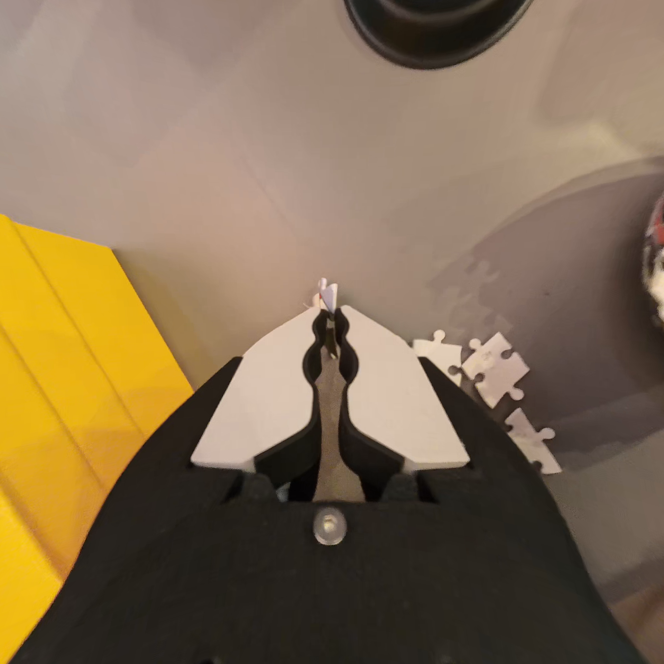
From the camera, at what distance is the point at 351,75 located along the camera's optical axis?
0.460ft

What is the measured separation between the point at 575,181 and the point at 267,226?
6.13 inches

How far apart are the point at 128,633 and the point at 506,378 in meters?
0.17

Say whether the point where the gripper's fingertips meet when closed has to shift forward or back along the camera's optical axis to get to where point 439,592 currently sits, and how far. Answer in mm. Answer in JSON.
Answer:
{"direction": "back", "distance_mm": 101}

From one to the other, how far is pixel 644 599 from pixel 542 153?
253 mm

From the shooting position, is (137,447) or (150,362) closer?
(137,447)

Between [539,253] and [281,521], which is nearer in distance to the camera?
[281,521]

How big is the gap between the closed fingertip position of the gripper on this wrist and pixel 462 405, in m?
0.08

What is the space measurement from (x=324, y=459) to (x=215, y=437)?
0.402 feet

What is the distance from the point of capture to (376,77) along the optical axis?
139 millimetres

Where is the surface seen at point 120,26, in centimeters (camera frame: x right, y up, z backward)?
(-11.6, 16.7, -15.2)

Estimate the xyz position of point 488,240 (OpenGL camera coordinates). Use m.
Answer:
(0.081, 0.047, -0.143)

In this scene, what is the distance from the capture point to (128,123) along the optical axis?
0.16 m

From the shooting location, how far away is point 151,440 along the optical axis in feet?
0.22

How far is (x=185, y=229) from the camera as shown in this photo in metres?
0.17

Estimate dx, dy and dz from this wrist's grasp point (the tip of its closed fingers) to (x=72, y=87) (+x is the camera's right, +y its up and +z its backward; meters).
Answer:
(-0.151, 0.131, -0.019)

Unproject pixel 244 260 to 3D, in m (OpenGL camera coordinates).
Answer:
(-0.051, 0.042, -0.163)

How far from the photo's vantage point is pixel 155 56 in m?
0.15

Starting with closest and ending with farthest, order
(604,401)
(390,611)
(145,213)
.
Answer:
(390,611) → (604,401) → (145,213)

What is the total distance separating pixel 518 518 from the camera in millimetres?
53

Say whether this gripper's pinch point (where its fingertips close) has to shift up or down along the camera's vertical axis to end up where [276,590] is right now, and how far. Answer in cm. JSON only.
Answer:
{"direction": "down", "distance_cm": 4.9}

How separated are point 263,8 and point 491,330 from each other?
203mm

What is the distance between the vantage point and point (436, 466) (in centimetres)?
6.2

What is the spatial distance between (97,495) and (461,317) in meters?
0.18

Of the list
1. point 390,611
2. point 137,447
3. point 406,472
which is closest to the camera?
point 390,611

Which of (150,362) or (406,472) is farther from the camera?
(150,362)

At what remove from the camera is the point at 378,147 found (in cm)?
14.4
